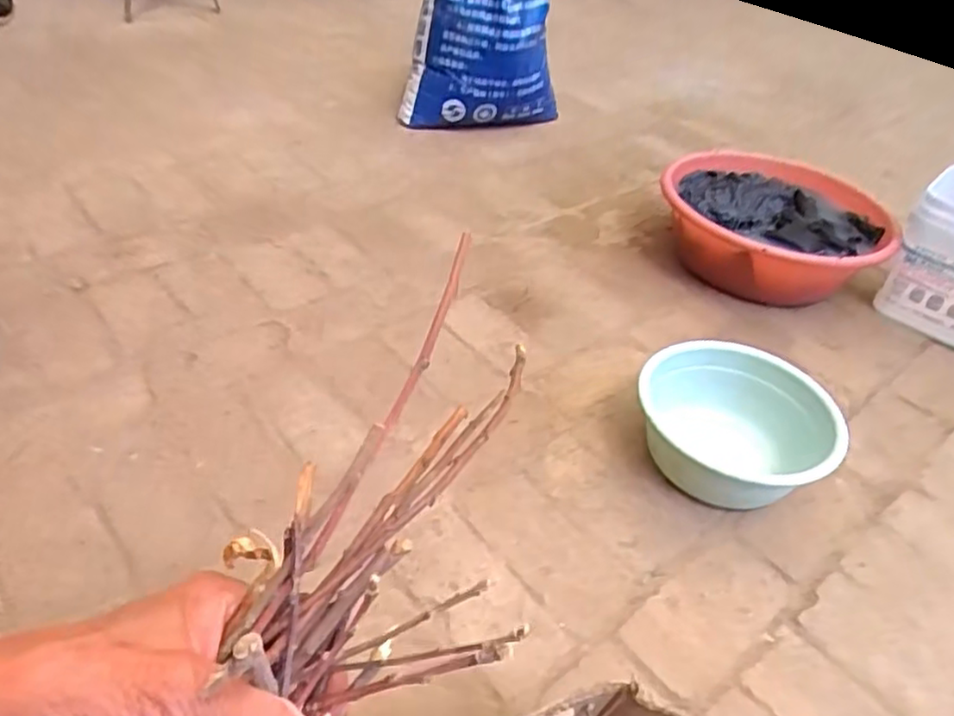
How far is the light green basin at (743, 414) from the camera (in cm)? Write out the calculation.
Edges: (645, 428), (849, 428)
Real size ≈ 28.7 cm
Apparent size = 849 − 645 = 204 px
Focal length ≈ 680 px
Distance from the camera = focal length × real size / apparent size = 680 × 28.7 / 204 = 95.7 cm
